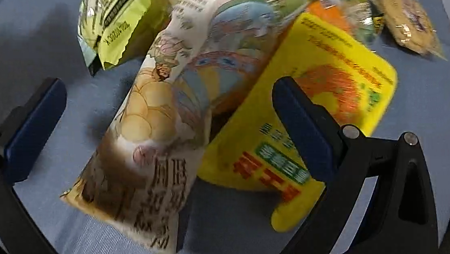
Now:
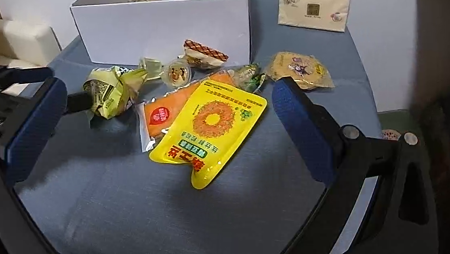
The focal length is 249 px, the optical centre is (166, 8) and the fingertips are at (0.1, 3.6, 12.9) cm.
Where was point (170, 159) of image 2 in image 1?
[238, 179]
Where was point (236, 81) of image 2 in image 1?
[348, 24]
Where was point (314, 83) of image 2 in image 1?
[429, 47]
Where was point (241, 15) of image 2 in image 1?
out of view
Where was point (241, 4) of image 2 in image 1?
out of view
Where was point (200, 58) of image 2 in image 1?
out of view
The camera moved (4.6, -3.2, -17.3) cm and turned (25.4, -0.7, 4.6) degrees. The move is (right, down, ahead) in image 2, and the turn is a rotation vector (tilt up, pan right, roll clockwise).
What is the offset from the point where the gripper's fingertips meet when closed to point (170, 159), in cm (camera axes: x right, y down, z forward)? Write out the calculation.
Match in image 1: (238, 179)
Lens distortion: large, but it has little effect on this depth
With the camera's turn undone = (238, 179) rotated by (-25.4, 0.7, -4.6) degrees = (317, 425)
Disparity in y = 425 - 159 = 266 px
Pixels from centre = 425 - 8 = 417 px
Depth = (focal length * move down - pixels from centre * move ahead) / disparity = (249 * (-3.2) - 417 * (-17.3)) / 266 = (-796.8 - (-7214.1)) / 266 = 6417.3 / 266 = 24.1 cm
Right of the camera: about 0.5 cm
Down from the camera: about 16.7 cm
From the fingertips = (right, down, depth) - fingertips = (0.5, 16.7, 24.1) - (0.1, 3.6, 12.9) = (0.4, 13.1, 11.2) cm
Between the fingers? no
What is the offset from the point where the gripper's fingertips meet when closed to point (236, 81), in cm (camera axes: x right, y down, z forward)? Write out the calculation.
Match in image 1: (348, 24)
Lens distortion: too large to triangulate
Depth by eye: about 29.3 cm
Right of the camera: about 8.7 cm
Down from the camera: about 9.1 cm
From the fingertips = (right, down, depth) - fingertips = (8.7, 9.1, 29.3) - (0.1, 3.6, 12.9) = (8.6, 5.5, 16.4) cm
Between the fingers? no
